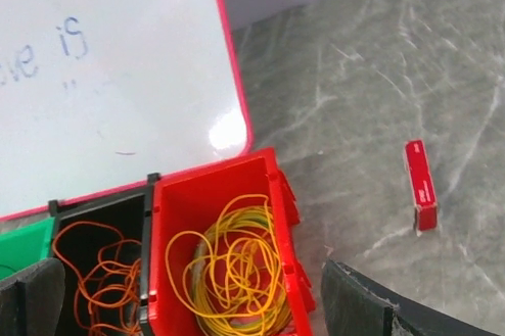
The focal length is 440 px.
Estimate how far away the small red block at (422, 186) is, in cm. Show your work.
True span: about 7.8 cm
Opposite edges: (416, 139), (428, 230)
Apparent span = sqrt((428 - 416)^2 + (230 - 139)^2) = 92 px
Depth = focal length * true span / apparent span = 440 * 7.8 / 92 = 37.3 cm
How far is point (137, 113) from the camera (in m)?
0.49
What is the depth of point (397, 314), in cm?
9.3
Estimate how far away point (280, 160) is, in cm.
48.1
